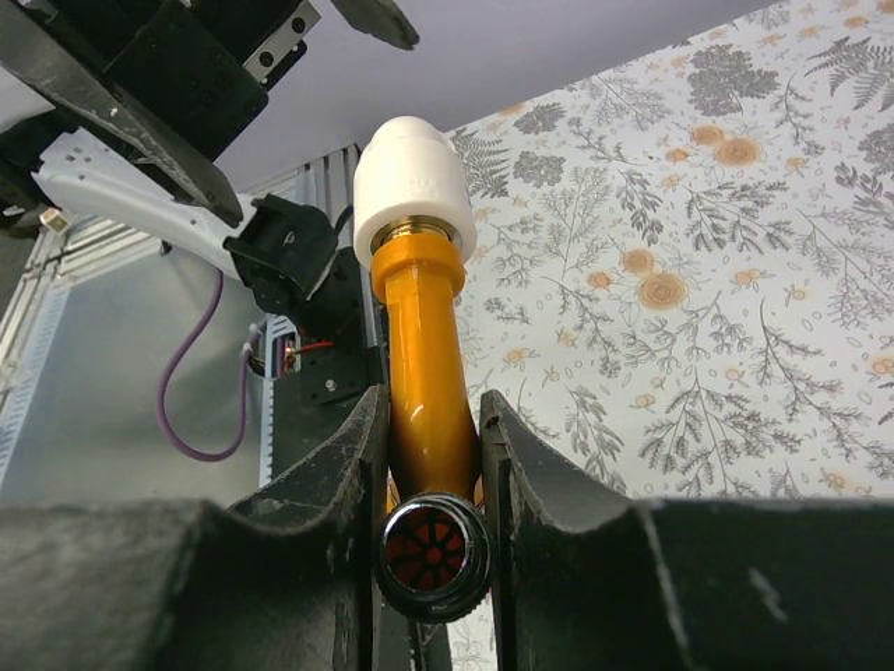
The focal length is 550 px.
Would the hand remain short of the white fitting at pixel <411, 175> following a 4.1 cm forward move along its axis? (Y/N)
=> Y
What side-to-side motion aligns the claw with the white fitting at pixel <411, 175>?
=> I'd say 0.7 cm to the left.
